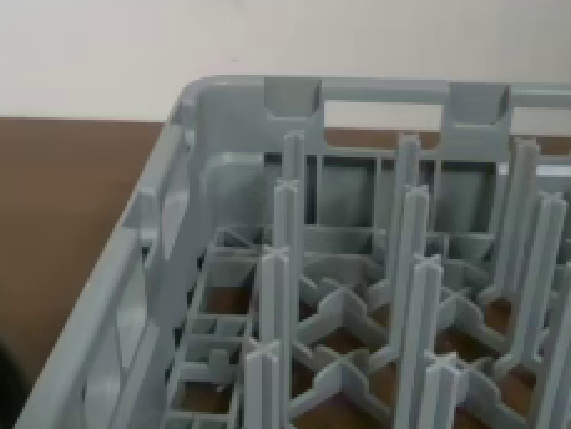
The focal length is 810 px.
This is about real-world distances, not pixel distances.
The direct distance between pixel (332, 330) and pixel (355, 180) works out to 9.9cm.
Behind pixel (143, 298), at a greater camera distance, sits pixel (148, 63), by 31.3cm.
In camera coordinates, pixel (295, 68) has a depth of 61.0cm.
Of pixel (499, 370) and pixel (355, 180), the shallower in depth is pixel (499, 370).
distance from pixel (168, 243) to pixel (143, 298) is roughly 5.3cm
The image puts pixel (168, 243) at a depth of 35.0cm.
The camera sees pixel (332, 330) at a depth of 39.4cm.
